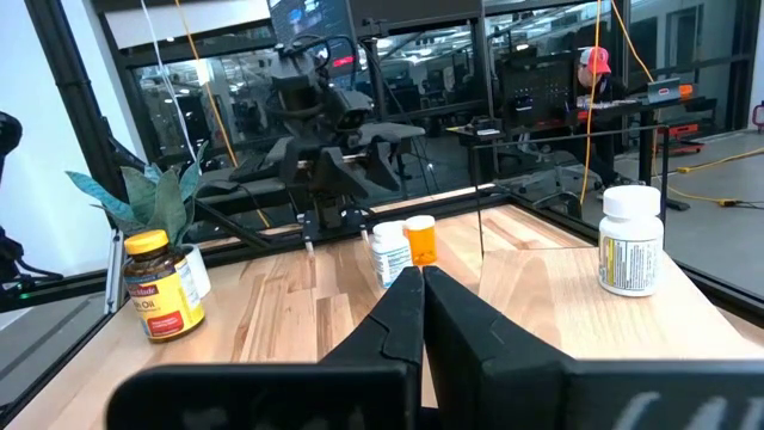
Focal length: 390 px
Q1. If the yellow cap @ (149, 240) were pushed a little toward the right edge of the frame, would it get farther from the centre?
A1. no

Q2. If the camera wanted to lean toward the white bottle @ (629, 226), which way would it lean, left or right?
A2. right

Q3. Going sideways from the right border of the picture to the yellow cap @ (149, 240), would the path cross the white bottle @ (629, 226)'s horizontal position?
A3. yes

